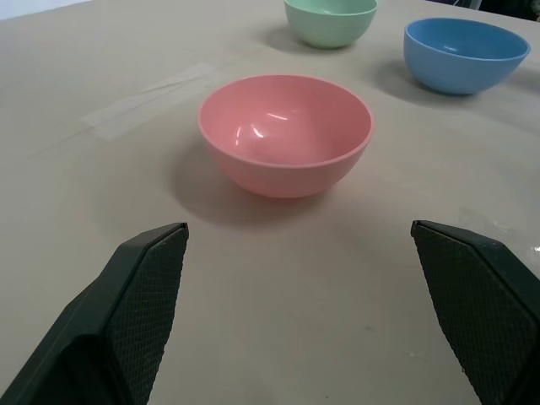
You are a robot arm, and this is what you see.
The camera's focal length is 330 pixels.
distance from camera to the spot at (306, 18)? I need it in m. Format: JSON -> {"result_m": 0.424}
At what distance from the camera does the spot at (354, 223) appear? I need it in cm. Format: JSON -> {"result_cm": 24.2}
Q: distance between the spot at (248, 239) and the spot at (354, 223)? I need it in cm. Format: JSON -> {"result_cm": 7.8}
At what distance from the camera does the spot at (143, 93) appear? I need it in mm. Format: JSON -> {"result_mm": 376}
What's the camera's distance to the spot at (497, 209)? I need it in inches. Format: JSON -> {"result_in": 10.1}
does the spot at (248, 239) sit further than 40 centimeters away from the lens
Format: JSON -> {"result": false}
